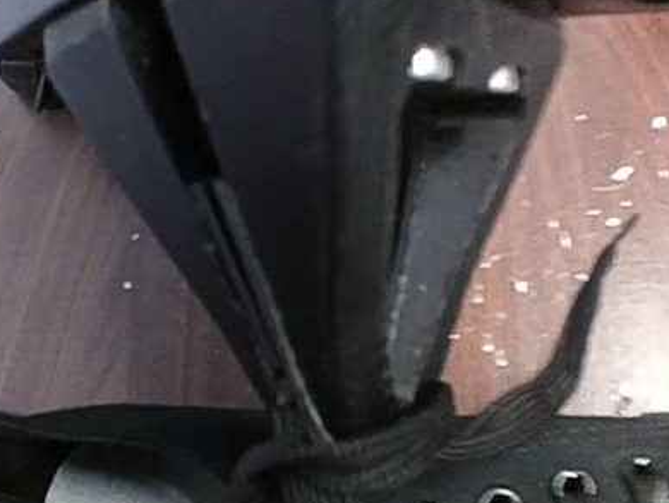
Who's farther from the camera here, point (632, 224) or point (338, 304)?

point (632, 224)

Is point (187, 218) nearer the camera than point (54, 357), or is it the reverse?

point (187, 218)

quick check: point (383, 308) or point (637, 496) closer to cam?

point (383, 308)

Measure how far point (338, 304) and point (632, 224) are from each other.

~0.162 m

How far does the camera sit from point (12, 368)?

~0.201 m

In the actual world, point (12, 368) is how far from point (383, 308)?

~0.193 m

